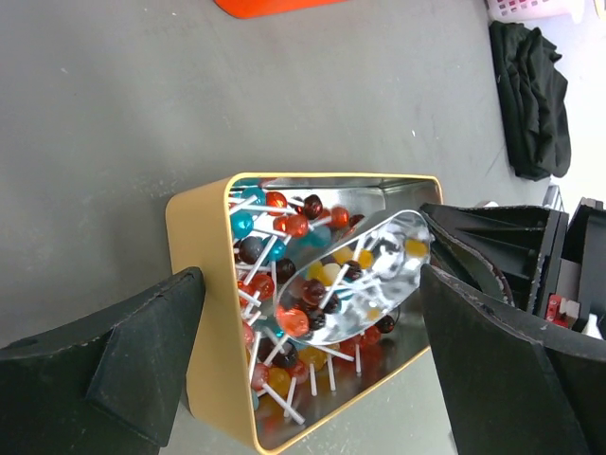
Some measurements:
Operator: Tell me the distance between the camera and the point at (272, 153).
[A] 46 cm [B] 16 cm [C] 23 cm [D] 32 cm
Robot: C
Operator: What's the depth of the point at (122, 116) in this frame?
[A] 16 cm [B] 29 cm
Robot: A
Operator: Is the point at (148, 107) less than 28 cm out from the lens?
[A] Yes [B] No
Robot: A
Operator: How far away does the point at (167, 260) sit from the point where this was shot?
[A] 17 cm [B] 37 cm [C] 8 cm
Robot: A
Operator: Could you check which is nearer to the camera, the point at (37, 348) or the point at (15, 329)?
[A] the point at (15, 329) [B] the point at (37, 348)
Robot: B
